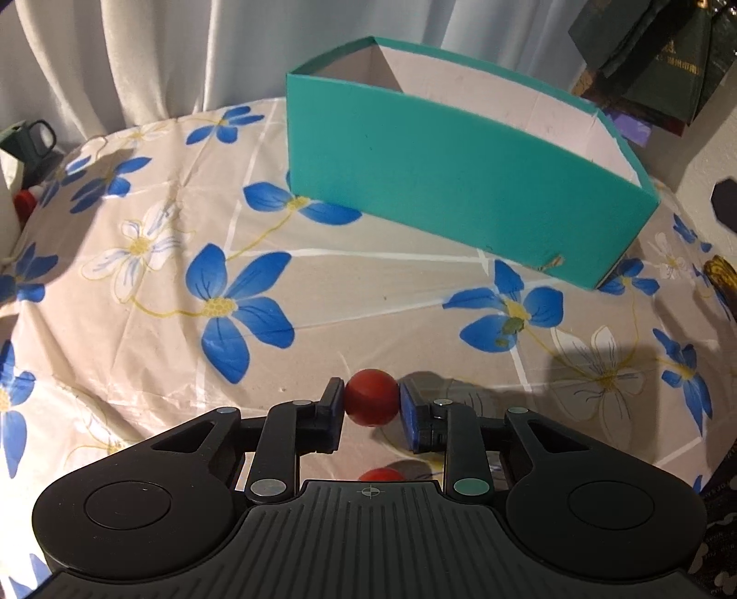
[request] Tell me the distance from the viewpoint to the flowered tablecloth located at [231, 295]. Answer in centimeters.
[reply] 21.9
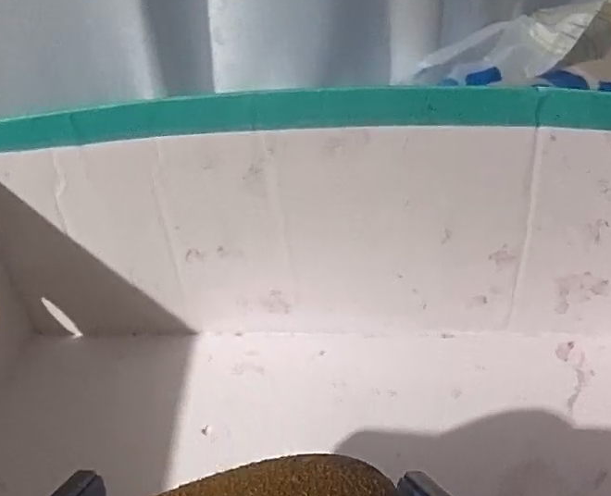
[request] Tell me the distance from the viewpoint to the box located at [339, 115]. Answer in centimeters.
[reply] 21.3
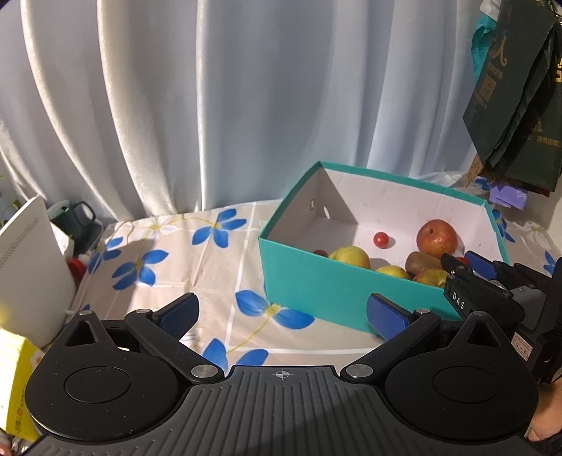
[request] Tell me the distance from the viewpoint to the green mug located at [72, 210]. Answer in centimeters.
[reply] 40.7
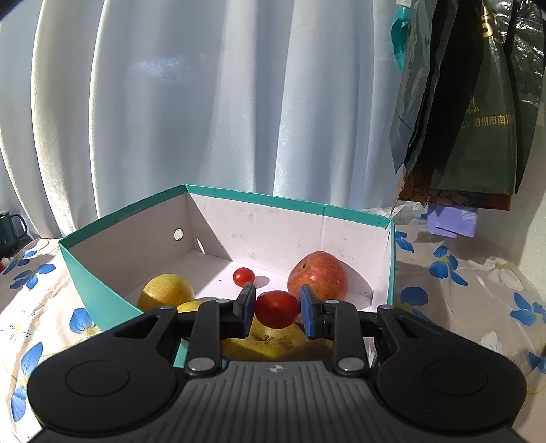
[request] Tell me the distance from the viewpoint to the teal box located at [102, 290]. Answer in centimeters.
[reply] 14.2
